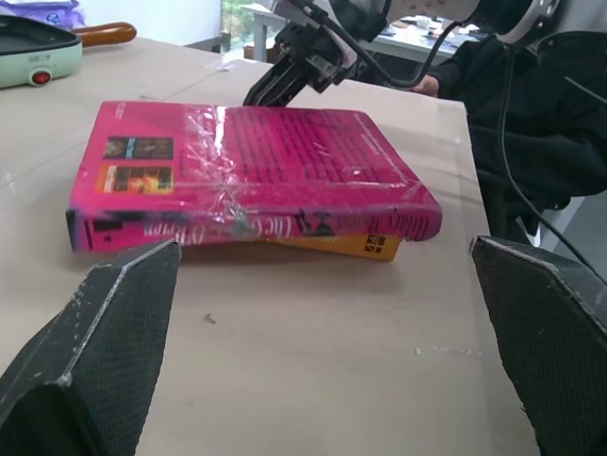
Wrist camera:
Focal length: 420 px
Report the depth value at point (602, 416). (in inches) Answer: About 2.4 in
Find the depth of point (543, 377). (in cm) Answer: About 7.4 cm
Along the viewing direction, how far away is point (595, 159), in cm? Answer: About 78.3 cm
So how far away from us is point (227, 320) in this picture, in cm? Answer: About 22.7 cm
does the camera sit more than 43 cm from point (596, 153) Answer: Yep
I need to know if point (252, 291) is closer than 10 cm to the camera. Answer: Nope
